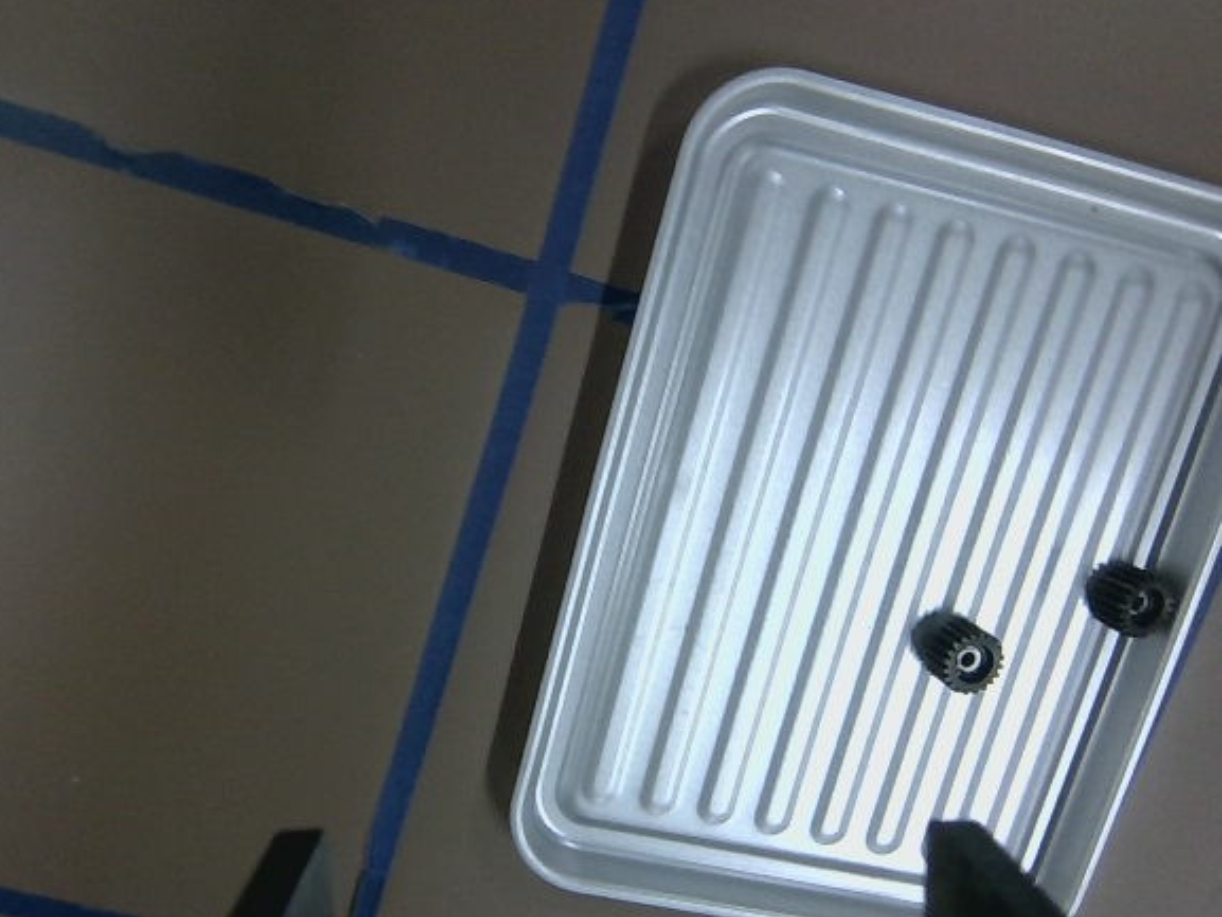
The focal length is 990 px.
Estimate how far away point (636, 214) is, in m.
0.290
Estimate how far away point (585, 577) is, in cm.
31.0
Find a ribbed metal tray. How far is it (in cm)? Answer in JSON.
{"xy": [918, 386], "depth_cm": 30.5}
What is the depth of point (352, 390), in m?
0.295
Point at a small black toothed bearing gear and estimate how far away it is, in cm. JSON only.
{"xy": [956, 651], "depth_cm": 31.0}
